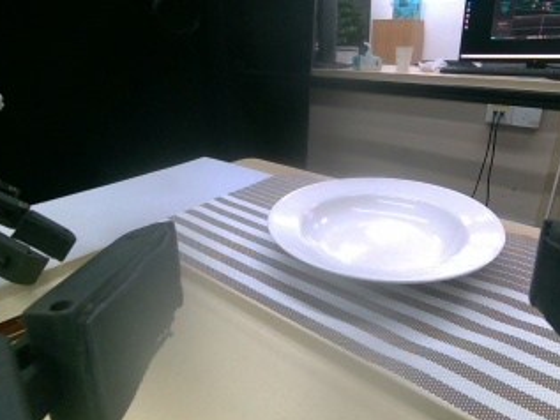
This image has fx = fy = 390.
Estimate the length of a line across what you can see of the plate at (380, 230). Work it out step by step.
Real size ~ 20.1 cm
Opposite edges: (269, 231), (502, 231)
Apparent size = 502 - 269 = 233 px
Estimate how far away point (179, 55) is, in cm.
143.3
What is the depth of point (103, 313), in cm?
6.1
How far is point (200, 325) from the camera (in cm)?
26.8
